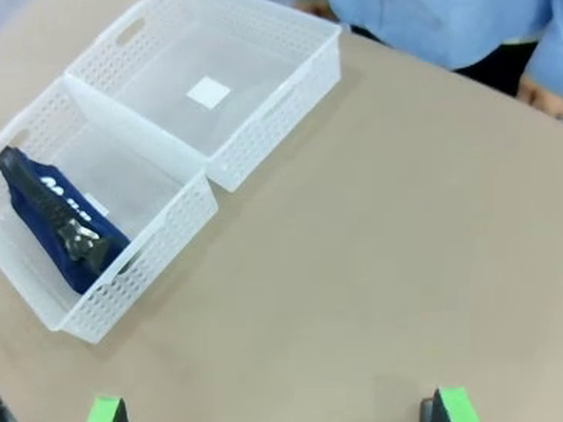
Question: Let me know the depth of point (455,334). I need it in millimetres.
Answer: 461 mm

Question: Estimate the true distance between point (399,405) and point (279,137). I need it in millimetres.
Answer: 311 mm

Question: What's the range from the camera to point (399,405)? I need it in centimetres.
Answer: 44 cm

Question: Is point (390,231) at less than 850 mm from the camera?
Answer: yep

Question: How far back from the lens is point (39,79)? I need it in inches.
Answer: 32 in

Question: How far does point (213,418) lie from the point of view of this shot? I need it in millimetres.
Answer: 473 mm

